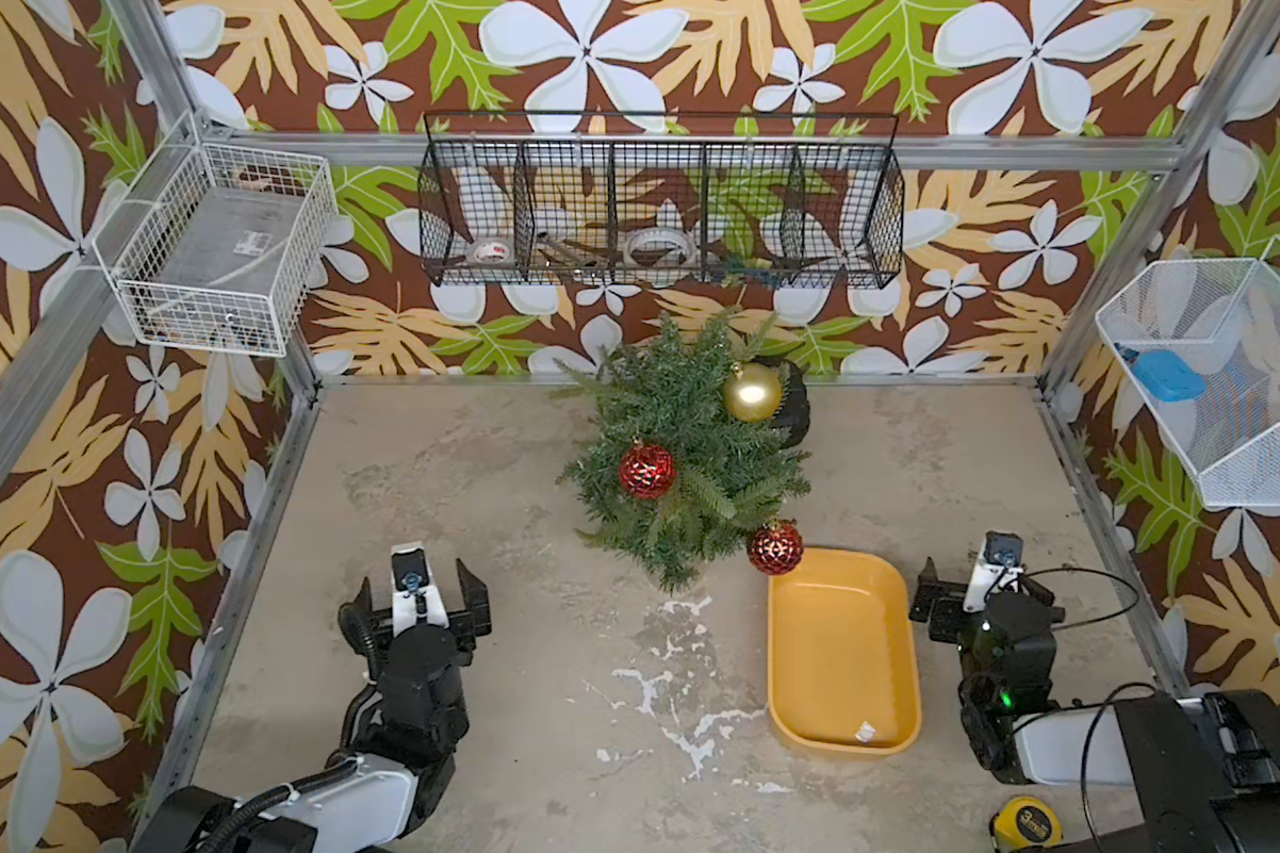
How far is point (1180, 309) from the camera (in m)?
0.983
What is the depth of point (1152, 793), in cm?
48.7
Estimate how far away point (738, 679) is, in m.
0.925
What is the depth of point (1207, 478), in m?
0.723
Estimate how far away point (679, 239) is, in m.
0.994
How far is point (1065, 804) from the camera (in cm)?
83.5
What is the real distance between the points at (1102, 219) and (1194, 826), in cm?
85.5
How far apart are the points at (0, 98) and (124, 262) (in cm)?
15.9
